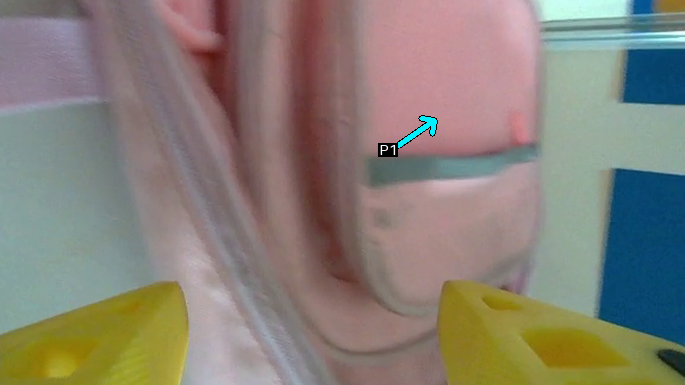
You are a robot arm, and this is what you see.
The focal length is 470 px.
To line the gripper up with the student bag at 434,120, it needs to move 50 mm right.
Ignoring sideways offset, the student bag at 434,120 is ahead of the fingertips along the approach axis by 101 mm.
